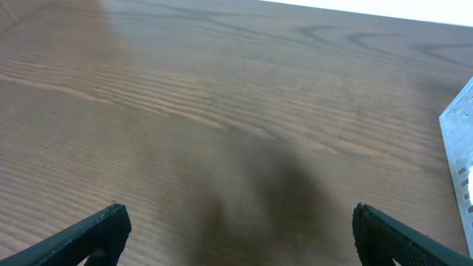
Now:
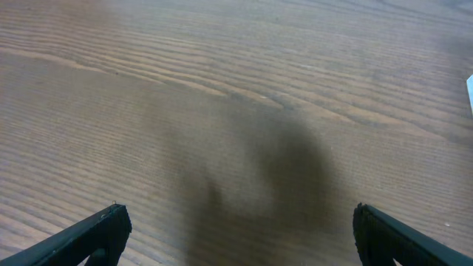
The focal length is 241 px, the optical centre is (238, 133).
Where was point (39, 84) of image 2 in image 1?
[53, 114]
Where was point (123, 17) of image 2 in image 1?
[132, 54]
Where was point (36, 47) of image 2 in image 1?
[52, 80]
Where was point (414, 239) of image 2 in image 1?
on the gripper
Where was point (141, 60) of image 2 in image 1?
[148, 94]
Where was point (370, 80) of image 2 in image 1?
[355, 115]
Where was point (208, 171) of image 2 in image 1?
[207, 197]
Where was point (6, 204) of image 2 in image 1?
[17, 227]
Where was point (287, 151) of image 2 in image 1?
[280, 179]
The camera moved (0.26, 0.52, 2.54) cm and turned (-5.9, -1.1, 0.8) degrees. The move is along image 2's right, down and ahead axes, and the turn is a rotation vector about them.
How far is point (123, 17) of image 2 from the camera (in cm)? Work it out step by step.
In image 1: (132, 54)
Lens distortion: small
With the camera's turn undone = (132, 54) rotated by (5.9, 1.1, -0.8) degrees = (132, 28)
Disparity in y = 28 - 17 = 11 px
Pixels from centre = 28 - 133 = -105 px
Depth = (focal length * move down - pixels from centre * move ahead) / disparity = (241 * 0.52 - (-105) * 2.54) / 11 = (125.32 - (-266.7)) / 11 = 392.02 / 11 = 35.6 cm
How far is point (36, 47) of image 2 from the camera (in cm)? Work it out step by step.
In image 1: (52, 80)
Lens distortion: small
With the camera's turn undone = (52, 80) rotated by (5.9, 1.1, -0.8) degrees = (53, 57)
Disparity in x = 53 - 36 = 17 px
Pixels from centre = 53 - 238 = -185 px
Depth = (focal length * move right - pixels from centre * move ahead) / disparity = (241 * 0.26 - (-185) * 2.54) / 17 = (62.66 - (-469.9)) / 17 = 532.56 / 17 = 31.3 cm
